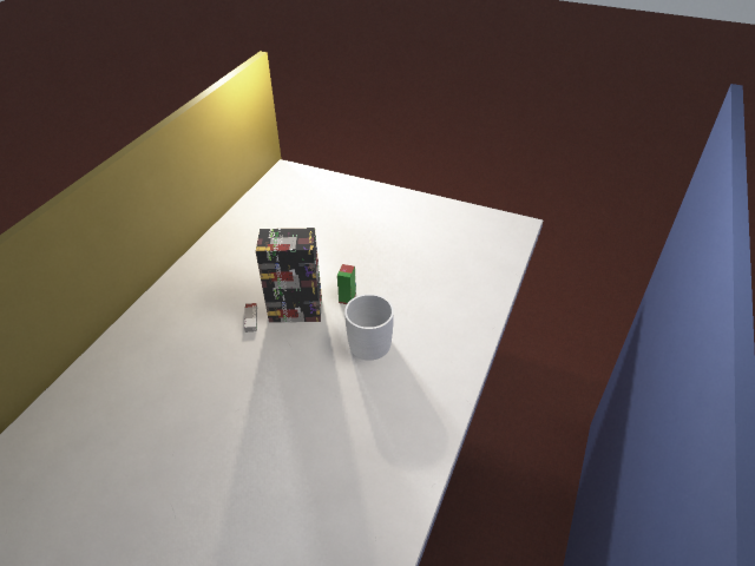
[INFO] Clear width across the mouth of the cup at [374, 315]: 84 mm
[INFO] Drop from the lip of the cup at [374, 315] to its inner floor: 90 mm
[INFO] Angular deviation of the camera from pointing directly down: 47°
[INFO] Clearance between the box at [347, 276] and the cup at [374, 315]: 69 mm
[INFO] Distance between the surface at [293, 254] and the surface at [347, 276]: 147 mm
